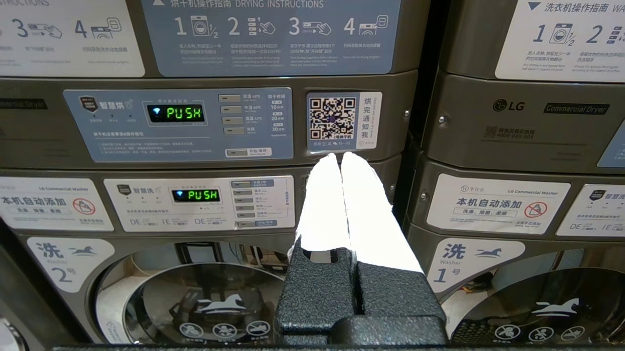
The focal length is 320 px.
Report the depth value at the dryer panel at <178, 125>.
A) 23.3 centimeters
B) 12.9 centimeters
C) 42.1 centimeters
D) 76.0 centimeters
C
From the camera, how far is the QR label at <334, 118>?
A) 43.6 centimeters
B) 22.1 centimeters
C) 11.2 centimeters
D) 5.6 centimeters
A
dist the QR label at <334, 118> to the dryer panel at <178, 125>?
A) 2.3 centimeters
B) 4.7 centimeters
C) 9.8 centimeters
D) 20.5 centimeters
D
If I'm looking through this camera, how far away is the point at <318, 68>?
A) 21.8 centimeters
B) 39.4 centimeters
B
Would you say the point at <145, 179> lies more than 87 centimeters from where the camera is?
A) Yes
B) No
B
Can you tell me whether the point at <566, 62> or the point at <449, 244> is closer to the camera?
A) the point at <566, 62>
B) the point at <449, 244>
A
